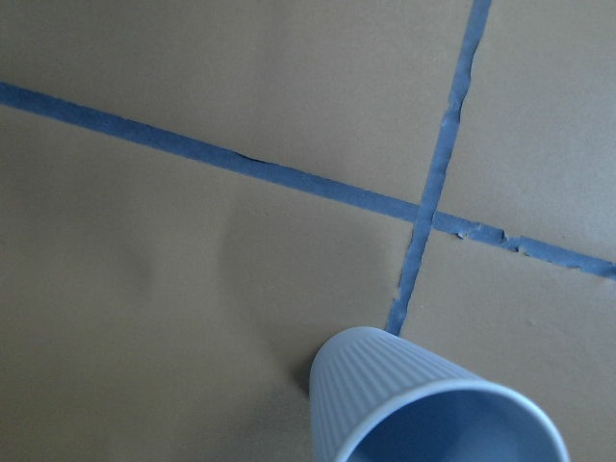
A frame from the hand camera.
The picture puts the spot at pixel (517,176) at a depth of 0.25 metres.
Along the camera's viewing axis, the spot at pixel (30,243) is 0.21 metres out.
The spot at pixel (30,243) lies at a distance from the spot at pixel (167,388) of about 0.10 metres.
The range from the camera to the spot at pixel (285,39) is 0.22 metres.
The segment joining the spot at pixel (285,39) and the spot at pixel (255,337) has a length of 0.15 metres.
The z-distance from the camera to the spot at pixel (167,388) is 0.23 metres.
